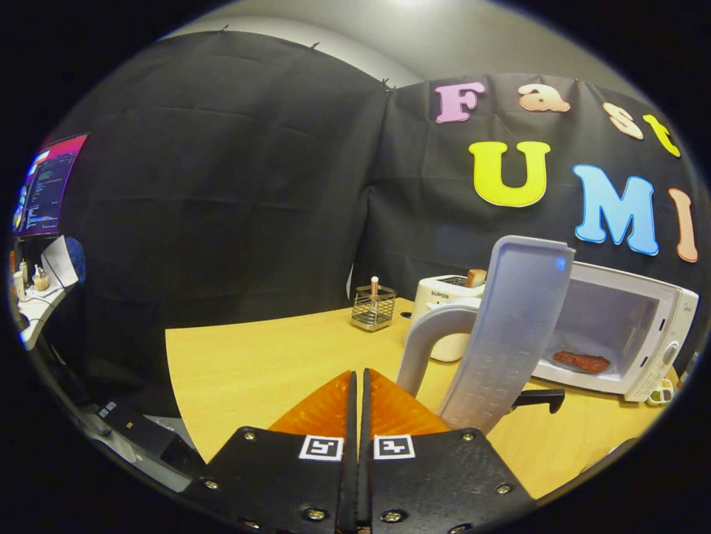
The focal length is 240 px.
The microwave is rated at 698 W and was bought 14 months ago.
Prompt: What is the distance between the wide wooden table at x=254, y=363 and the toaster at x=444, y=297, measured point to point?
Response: 0.364 meters

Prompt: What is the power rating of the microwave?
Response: 698 W

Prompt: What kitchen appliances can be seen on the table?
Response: A toaster and a microwave

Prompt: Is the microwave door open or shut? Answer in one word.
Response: Open

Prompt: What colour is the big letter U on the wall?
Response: The letter U is yellow.

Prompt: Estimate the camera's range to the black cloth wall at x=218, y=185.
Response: 0.671 meters

